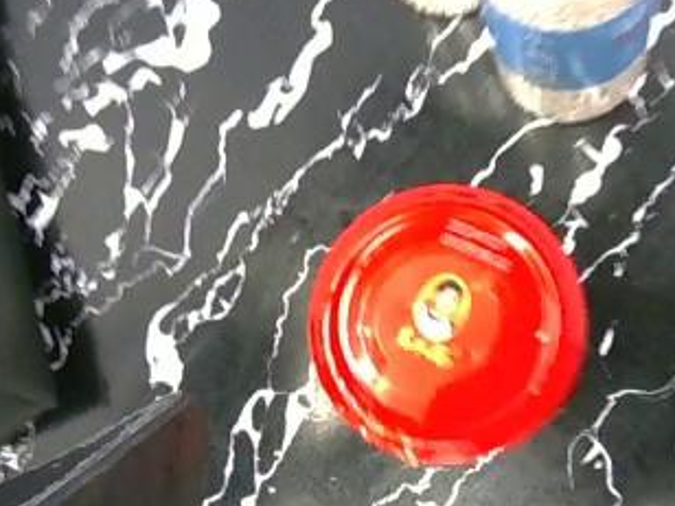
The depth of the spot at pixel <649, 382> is 308mm.
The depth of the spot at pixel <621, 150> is 325mm.
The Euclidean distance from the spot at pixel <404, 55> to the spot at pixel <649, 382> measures 163mm.
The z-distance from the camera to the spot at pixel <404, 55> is 356mm.
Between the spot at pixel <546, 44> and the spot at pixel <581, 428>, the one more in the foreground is the spot at pixel <546, 44>.
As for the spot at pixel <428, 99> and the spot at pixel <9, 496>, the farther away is the spot at pixel <428, 99>.
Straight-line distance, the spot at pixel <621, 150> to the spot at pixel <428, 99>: 80mm.
